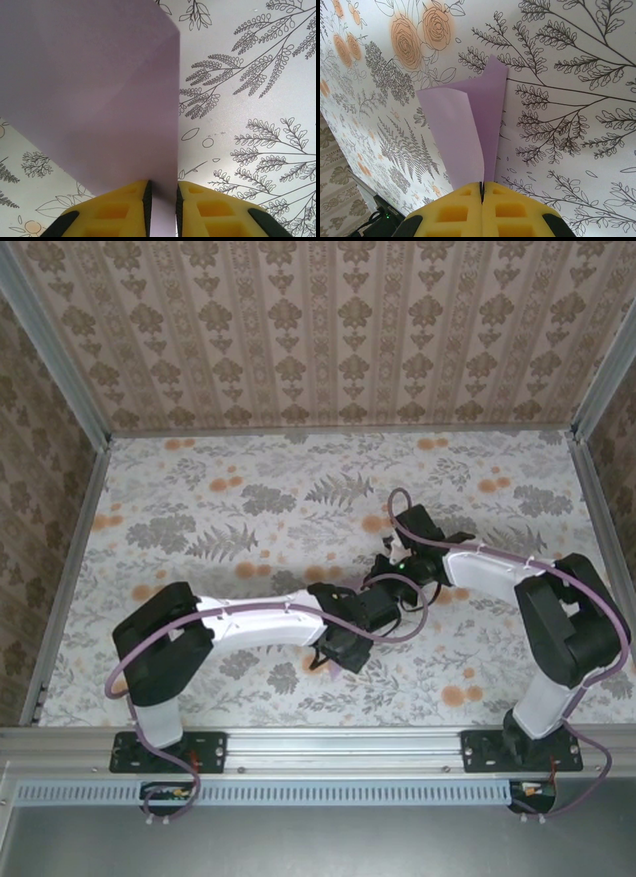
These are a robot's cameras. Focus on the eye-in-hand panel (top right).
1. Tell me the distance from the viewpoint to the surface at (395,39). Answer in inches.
6.3 in.
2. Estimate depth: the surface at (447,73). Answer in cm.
13.5 cm.
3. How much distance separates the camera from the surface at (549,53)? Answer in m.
0.088 m.
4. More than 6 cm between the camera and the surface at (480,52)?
Yes.
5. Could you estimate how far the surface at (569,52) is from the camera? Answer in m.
0.082 m.
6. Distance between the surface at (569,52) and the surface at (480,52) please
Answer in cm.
4.9 cm.
